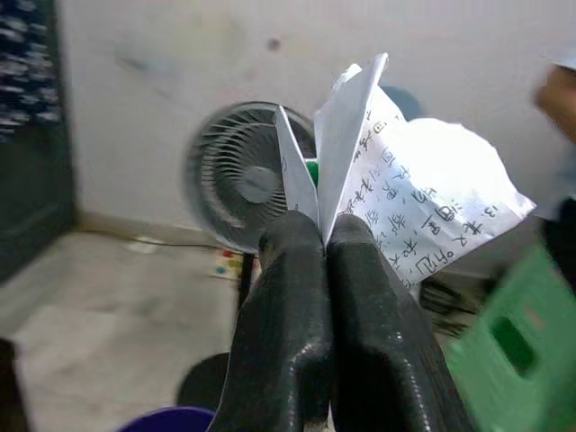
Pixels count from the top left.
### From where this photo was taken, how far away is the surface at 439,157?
0.115 meters

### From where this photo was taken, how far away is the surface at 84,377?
0.945 meters

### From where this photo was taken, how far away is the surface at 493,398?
0.919 meters

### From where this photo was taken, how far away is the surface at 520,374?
0.877 meters

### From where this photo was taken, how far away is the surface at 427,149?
0.117 meters

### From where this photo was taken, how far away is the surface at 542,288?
0.891 meters

